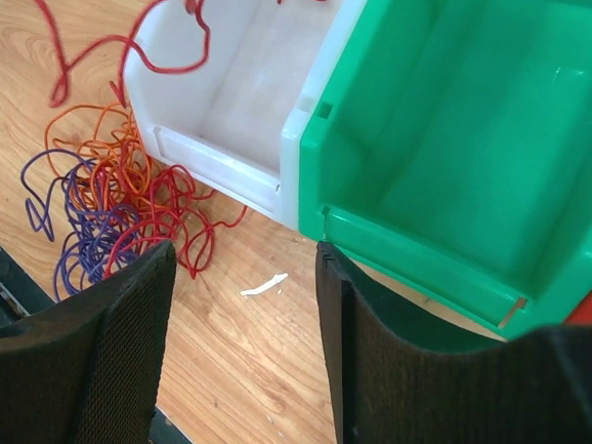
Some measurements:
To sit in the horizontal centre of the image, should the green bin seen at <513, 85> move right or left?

Left

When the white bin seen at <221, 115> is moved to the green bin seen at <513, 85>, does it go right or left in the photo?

Right

